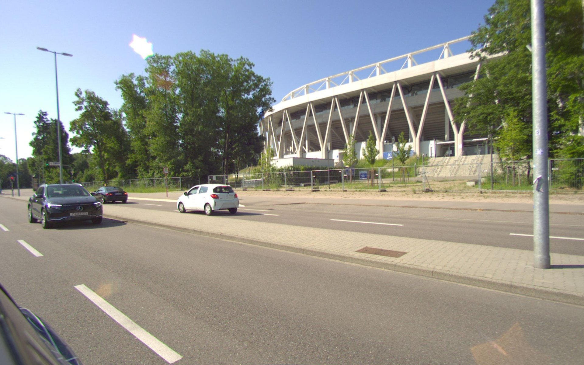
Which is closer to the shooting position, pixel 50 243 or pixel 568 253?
pixel 568 253

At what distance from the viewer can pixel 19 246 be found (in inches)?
302

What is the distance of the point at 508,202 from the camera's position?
15.2 meters

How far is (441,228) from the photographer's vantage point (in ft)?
31.8

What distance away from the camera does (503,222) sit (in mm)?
10976

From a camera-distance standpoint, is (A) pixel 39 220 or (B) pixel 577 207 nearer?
(A) pixel 39 220

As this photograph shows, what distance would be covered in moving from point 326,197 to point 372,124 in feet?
170

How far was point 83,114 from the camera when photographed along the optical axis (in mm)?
60353

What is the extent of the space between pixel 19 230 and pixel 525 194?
24927 millimetres

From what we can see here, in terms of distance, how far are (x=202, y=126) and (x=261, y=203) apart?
107 feet

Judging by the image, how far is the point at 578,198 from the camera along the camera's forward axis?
15.1 metres

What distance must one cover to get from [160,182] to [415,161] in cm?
4739

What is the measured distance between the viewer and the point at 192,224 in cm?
1055

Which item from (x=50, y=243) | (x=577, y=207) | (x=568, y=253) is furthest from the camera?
(x=577, y=207)

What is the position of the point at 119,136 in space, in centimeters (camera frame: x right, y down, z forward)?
(-3513, -922, 6332)

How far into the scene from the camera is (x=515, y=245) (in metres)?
6.83

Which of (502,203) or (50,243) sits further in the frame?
(502,203)

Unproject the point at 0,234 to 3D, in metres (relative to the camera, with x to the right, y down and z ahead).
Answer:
(-9.20, 1.67, 9.72)

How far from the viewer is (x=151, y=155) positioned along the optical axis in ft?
173

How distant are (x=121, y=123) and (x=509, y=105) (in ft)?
229

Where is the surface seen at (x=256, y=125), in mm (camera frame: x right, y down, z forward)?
(-6389, -11152, 62222)

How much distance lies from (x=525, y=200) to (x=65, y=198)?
21.3 meters

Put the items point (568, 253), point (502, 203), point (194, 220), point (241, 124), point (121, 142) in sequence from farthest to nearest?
point (121, 142), point (241, 124), point (502, 203), point (194, 220), point (568, 253)
